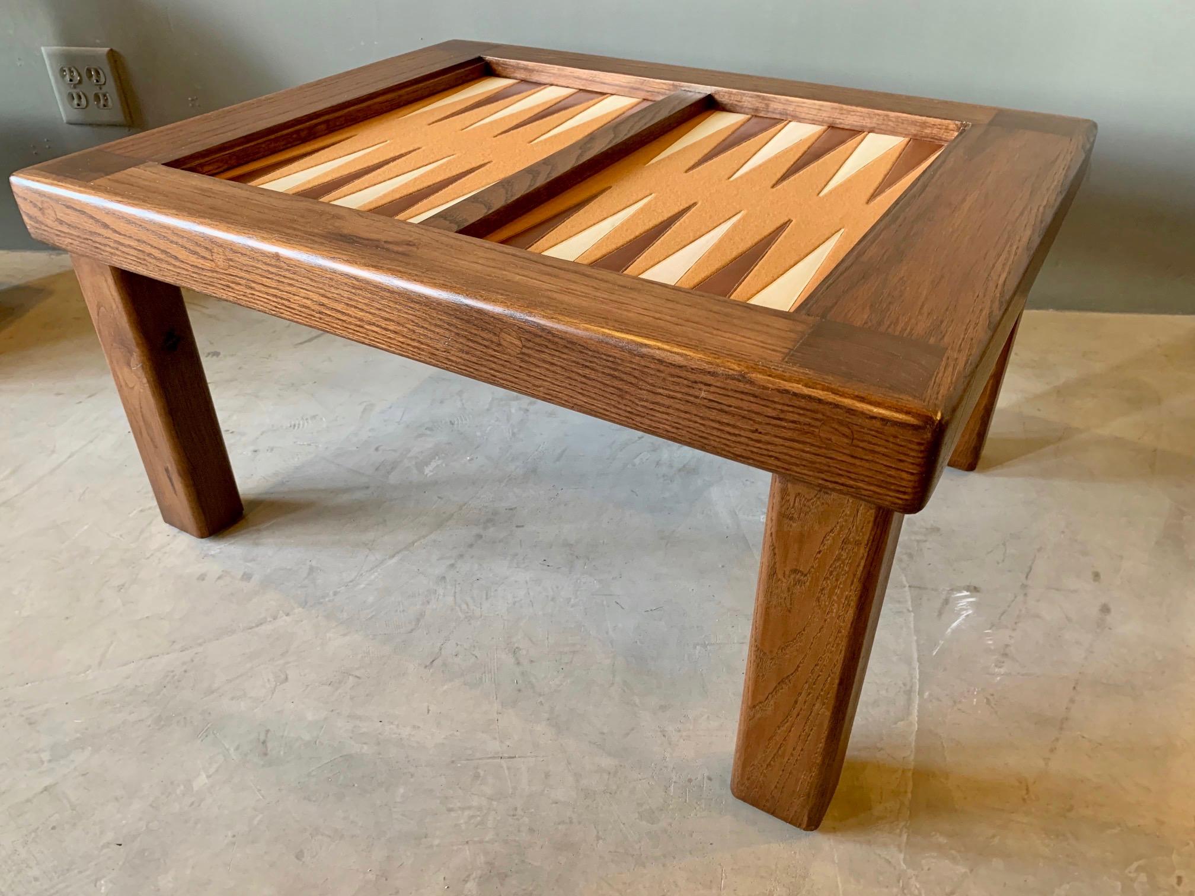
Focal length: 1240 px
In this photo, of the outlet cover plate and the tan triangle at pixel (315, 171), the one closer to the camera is the tan triangle.
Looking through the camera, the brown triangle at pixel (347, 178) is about 1.2 m away.
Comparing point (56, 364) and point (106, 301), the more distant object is point (56, 364).
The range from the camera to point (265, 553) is 1.4 m.
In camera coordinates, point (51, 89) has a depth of 2.0 m.
